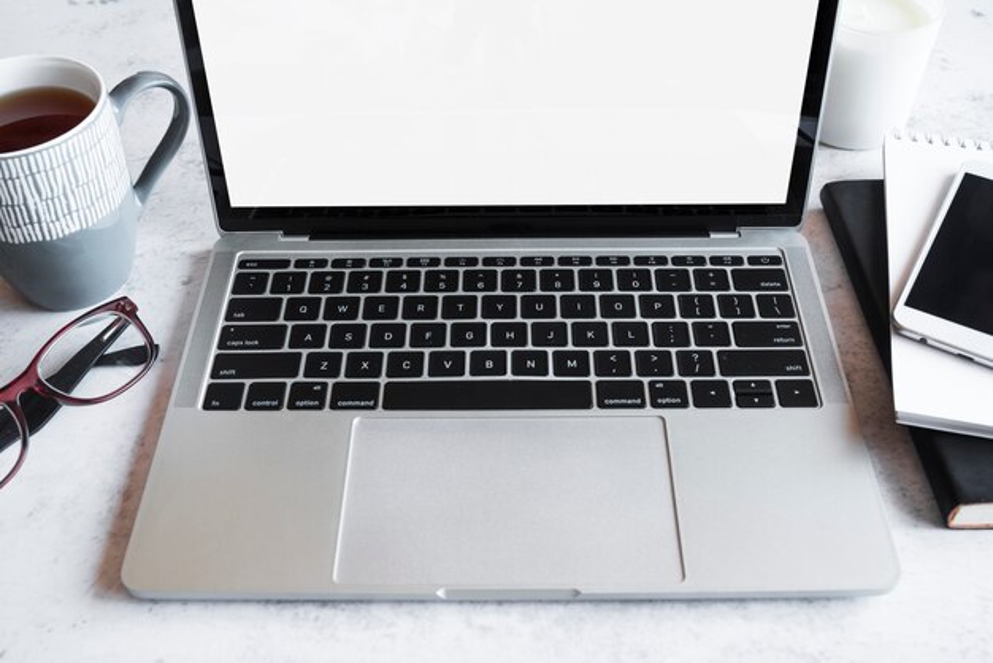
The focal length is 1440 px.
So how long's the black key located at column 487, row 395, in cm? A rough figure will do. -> Best guess, 9 centimetres.
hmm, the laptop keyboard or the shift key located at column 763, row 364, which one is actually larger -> my pick is the laptop keyboard
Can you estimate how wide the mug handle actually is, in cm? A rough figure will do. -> Close to 4 centimetres.
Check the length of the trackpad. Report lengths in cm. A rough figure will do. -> About 14 centimetres, I think.
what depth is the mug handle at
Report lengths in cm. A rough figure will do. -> About 74 centimetres from the camera.
